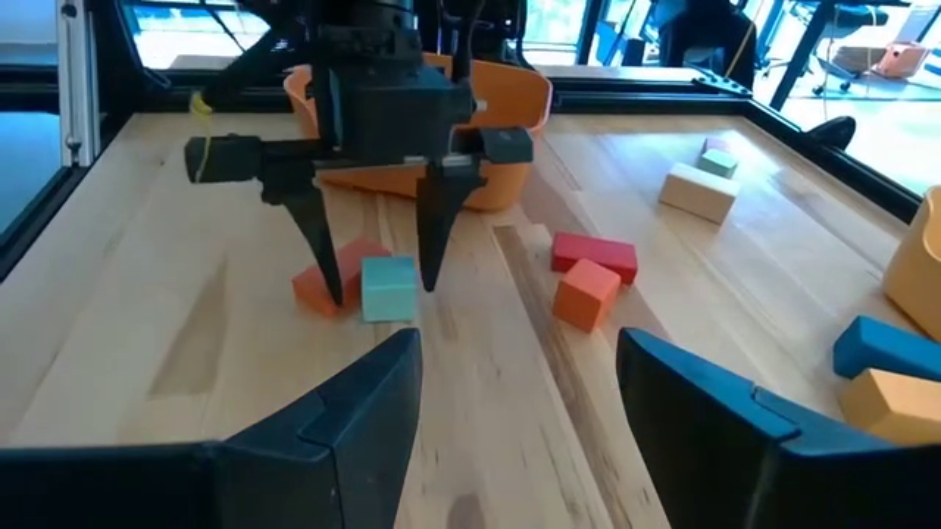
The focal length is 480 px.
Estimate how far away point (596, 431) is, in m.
0.251
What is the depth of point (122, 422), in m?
0.227
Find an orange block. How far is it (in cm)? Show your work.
Location: (585, 293)
Edge pixels: (571, 324), (599, 264)
Size in the image = √((599 − 571)² + (324 − 264)²) = 66 px
Actual size ≈ 4.2 cm
Distance = focal length × actual size / size in the image = 480 × 4.2 / 66 = 30.5 cm
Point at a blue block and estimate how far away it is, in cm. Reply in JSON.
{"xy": [877, 346], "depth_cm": 28.0}
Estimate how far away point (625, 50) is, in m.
2.384
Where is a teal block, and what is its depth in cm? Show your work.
Location: (390, 276)
Edge pixels: (389, 257), (389, 321)
Size in the image = 321 − 257 = 64 px
Actual size ≈ 3.8 cm
Distance = focal length × actual size / size in the image = 480 × 3.8 / 64 = 28.5 cm
